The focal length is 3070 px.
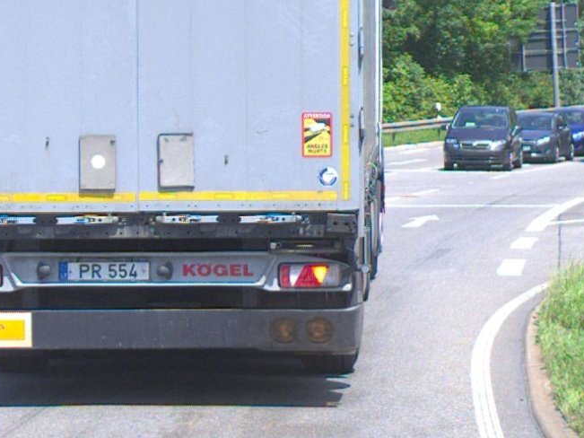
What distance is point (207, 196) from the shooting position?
1693 cm

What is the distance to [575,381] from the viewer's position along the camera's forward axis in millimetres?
17941

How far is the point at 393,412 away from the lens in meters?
17.4

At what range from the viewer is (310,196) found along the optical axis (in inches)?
666

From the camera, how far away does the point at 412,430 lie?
16.6 metres

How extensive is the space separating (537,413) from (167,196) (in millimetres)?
2447

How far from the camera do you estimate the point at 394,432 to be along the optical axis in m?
16.5

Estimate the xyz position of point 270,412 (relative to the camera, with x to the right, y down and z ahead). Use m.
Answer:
(-0.12, 1.08, 17.36)

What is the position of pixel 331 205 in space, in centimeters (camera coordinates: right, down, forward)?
(22, -7, 1690)

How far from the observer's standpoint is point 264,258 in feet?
67.4

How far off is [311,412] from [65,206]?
182cm

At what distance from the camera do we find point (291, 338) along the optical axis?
1702cm

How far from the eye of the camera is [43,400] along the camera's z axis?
58.7ft

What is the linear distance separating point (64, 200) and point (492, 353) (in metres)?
5.71

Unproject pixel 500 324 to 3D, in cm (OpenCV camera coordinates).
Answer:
(171, 86, 2533)
